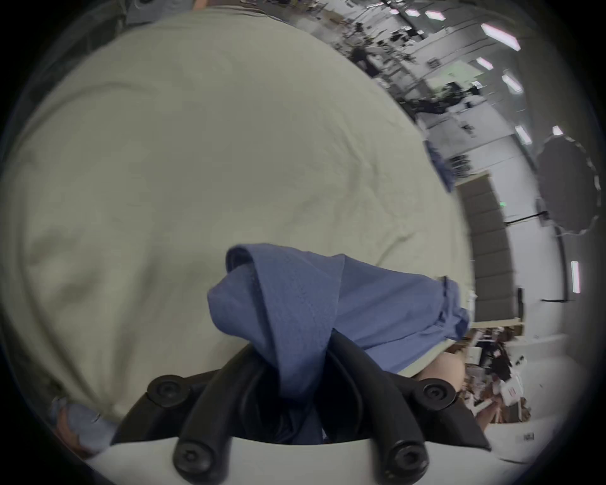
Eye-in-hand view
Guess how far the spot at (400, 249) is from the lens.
0.289 m

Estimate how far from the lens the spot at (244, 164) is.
0.165 m

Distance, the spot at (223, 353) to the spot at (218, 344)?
0.009 m

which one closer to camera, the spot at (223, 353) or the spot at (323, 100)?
the spot at (223, 353)

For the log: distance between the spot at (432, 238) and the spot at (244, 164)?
0.491 m

